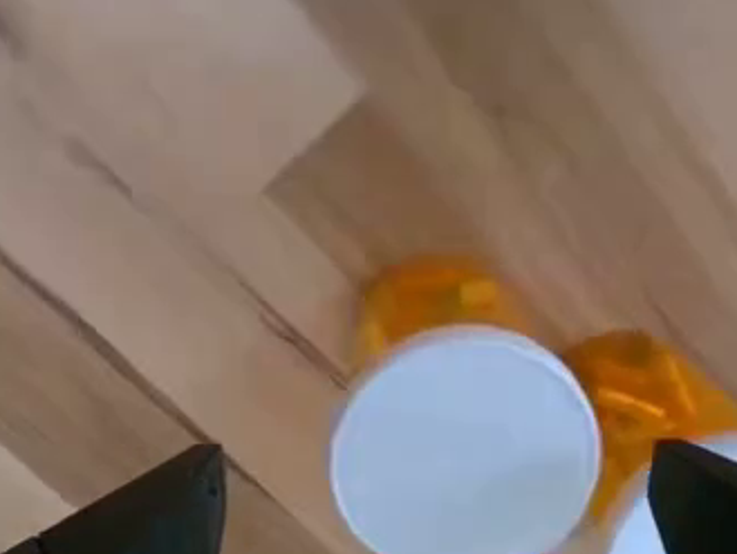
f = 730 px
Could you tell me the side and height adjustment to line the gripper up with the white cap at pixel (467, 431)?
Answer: 3 mm right, 1 mm up
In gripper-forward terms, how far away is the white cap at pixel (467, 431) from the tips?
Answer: 10 mm
